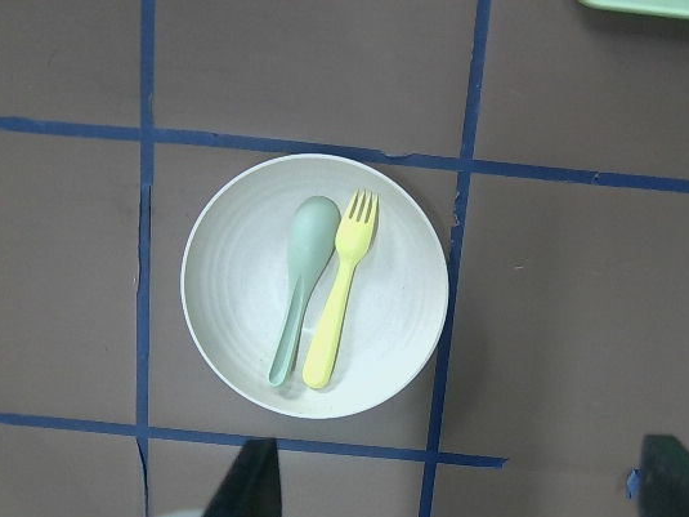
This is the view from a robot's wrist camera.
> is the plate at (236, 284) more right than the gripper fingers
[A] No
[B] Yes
A
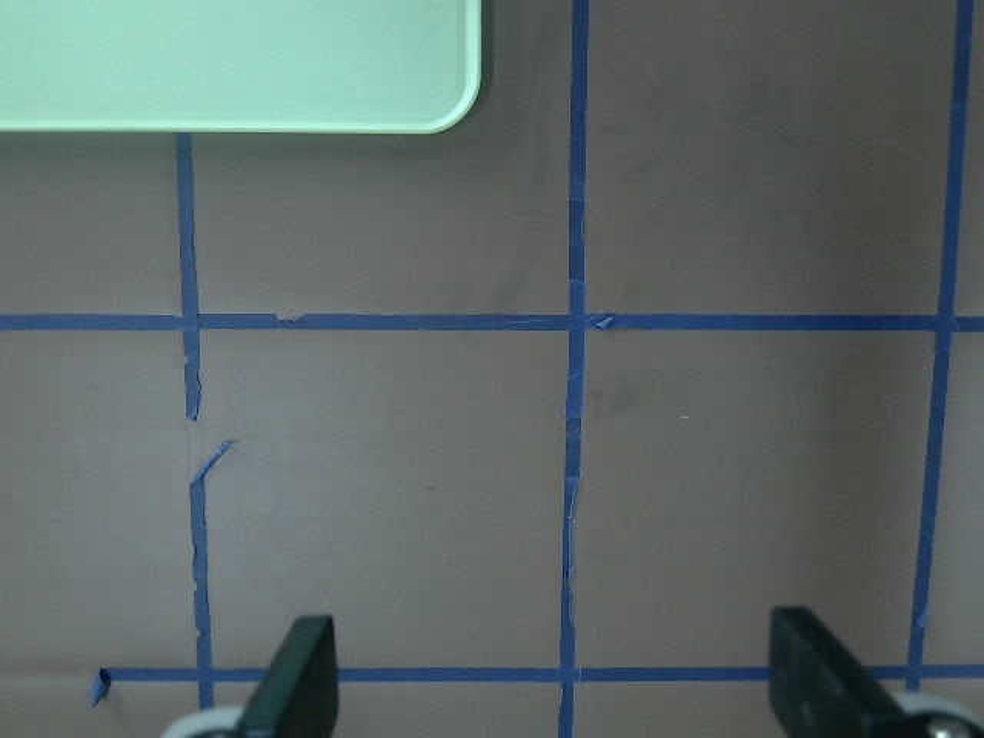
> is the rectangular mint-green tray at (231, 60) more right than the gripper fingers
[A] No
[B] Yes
A
